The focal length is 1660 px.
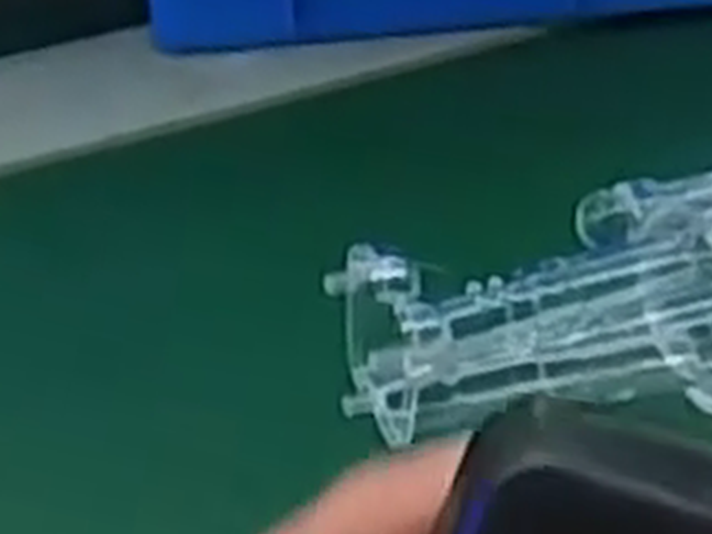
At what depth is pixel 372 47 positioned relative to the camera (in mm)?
762

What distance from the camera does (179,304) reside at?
79.5 centimetres

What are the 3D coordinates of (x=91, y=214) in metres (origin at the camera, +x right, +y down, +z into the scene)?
(-0.120, -0.024, 0.752)

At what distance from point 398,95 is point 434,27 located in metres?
0.056

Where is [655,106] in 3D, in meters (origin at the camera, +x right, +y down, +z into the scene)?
(0.152, -0.081, 0.842)

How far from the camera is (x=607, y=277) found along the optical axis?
0.585 m

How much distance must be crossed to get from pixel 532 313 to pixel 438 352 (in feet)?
0.151

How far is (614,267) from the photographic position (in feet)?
1.932

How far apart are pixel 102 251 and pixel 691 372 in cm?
30.4

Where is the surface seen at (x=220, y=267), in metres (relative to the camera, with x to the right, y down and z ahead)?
(-0.065, 0.000, 0.801)

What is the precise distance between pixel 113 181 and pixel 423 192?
0.165m

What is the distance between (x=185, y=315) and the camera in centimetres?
79.8

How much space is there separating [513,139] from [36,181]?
247 millimetres

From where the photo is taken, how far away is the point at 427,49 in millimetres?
768

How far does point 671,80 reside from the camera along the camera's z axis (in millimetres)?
837

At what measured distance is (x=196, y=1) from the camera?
2.409 feet

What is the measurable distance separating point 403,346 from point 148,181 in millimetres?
287

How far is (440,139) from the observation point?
2.704 feet
